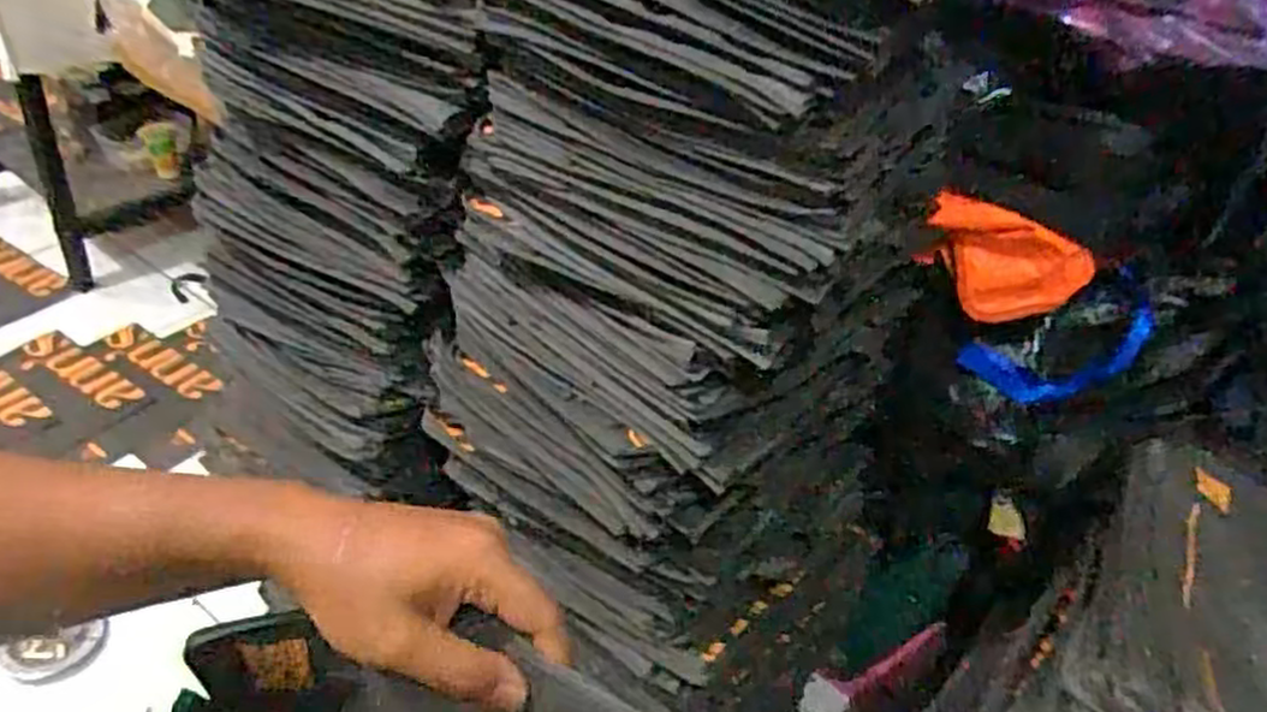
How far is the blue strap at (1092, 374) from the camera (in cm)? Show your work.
Edges: (964, 370), (1141, 286)
True span ≈ 19.0 cm
Span in the image = √((1141 - 964)² + (370 - 286)²) = 196 px
Focal length ≈ 880 px
Distance from the camera = focal length × true span / span in the image = 880 × 19.0 / 196 = 85.3 cm
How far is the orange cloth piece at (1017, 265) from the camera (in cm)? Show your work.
Edges: (926, 220), (1091, 280)
True span ≈ 16.1 cm
Span in the image = √((1091 - 926)² + (280 - 220)²) = 176 px
Distance from the camera = focal length × true span / span in the image = 880 × 16.1 / 176 = 80.5 cm
